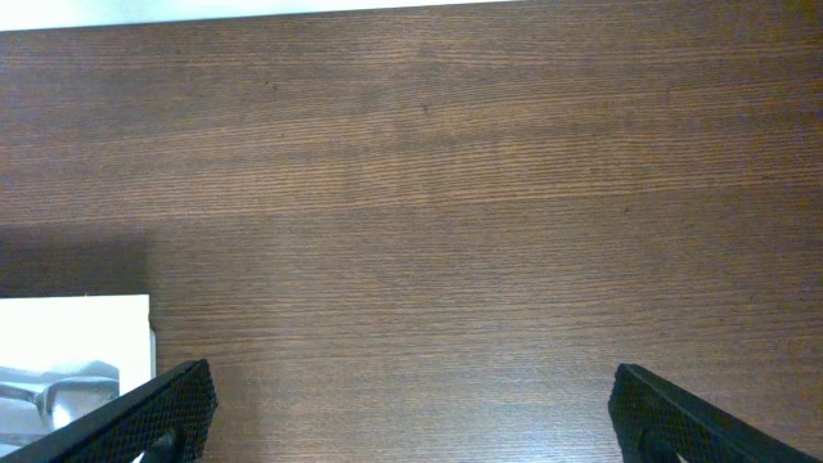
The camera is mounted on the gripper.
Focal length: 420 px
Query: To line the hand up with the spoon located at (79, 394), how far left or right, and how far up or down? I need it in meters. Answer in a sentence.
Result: Shift 0.224 meters left and 0.147 meters down.
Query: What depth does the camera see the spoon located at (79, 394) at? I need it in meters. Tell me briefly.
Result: 0.281 meters.
